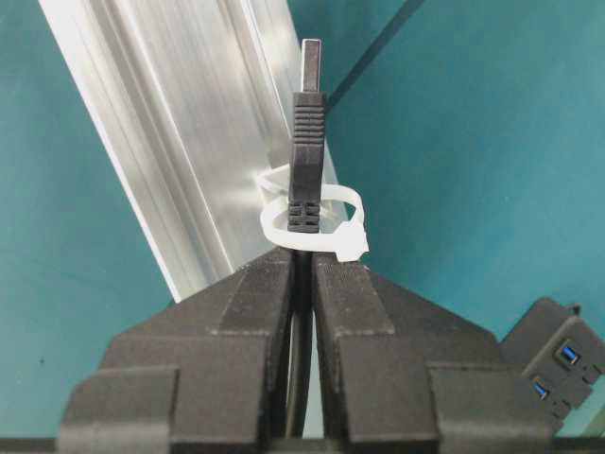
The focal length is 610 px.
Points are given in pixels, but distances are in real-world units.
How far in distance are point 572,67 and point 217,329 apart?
0.673 feet

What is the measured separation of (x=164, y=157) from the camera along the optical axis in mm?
155

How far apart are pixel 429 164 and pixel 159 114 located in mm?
116

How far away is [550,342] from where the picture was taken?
0.862 ft

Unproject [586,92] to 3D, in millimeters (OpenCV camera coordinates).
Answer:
(115, -58, 245)

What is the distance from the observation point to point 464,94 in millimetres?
226

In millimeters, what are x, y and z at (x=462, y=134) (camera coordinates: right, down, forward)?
(62, -38, 232)

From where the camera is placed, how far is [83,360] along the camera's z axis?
0.688 ft

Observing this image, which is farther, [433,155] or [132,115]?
[433,155]

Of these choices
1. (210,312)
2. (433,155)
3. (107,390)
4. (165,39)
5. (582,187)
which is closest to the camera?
(107,390)

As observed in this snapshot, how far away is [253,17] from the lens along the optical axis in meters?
0.15

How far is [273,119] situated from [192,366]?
0.327 feet

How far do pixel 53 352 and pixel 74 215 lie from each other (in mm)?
49

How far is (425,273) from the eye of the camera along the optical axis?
0.819 ft

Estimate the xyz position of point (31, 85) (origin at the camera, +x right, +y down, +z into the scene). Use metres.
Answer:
(-0.076, -0.043, 0.174)

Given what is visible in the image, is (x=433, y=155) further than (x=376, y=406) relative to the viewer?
Yes

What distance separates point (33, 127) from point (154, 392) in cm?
13.2

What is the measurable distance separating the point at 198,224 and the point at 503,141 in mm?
134

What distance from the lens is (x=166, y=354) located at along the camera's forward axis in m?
0.08

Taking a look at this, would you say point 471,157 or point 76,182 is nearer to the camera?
point 76,182

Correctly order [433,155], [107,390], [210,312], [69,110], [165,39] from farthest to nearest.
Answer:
[433,155] → [69,110] → [165,39] → [210,312] → [107,390]

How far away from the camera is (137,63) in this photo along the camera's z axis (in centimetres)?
14.5

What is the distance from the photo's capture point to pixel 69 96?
0.18 meters
